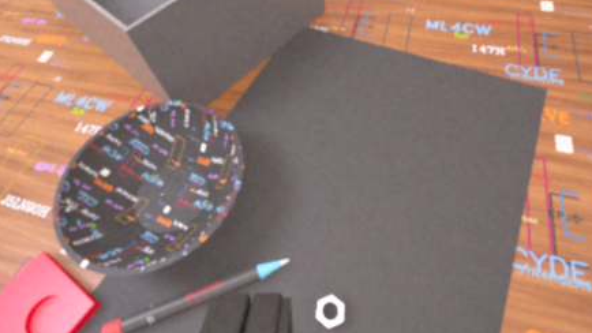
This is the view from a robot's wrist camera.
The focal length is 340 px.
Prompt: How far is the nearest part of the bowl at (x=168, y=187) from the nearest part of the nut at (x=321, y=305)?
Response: 8 centimeters.

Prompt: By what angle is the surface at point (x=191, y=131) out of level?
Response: 45 degrees.

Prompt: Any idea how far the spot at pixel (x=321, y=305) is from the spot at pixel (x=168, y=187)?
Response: 15 centimeters.

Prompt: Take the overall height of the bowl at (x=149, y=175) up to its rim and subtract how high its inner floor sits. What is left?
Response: 4 centimeters.

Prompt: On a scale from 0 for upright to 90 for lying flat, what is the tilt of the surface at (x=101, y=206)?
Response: 47 degrees.

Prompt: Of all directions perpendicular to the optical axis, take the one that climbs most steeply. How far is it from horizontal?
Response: 29 degrees.

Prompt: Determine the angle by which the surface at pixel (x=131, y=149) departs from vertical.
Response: 46 degrees.

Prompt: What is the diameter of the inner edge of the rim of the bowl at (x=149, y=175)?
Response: 13 centimeters.

